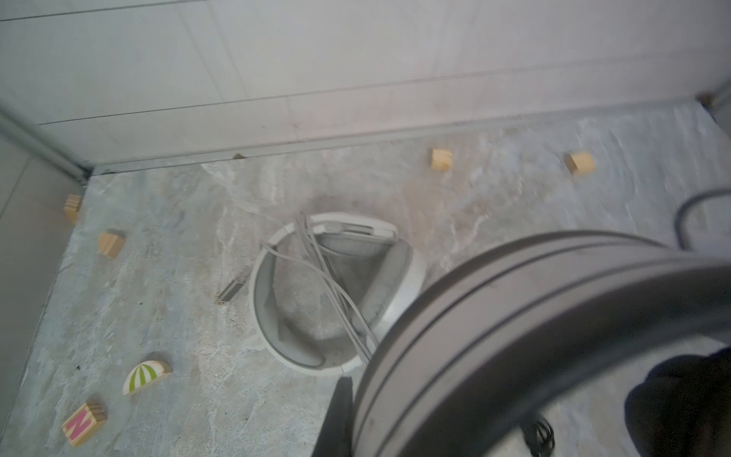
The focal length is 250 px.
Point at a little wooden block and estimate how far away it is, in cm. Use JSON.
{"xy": [87, 417], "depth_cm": 29.6}
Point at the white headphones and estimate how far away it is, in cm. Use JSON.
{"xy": [354, 235], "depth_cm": 29.5}
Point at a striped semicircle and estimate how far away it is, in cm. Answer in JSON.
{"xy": [150, 370], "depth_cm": 31.3}
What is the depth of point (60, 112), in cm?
38.5
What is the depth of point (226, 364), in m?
0.327
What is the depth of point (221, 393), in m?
0.314
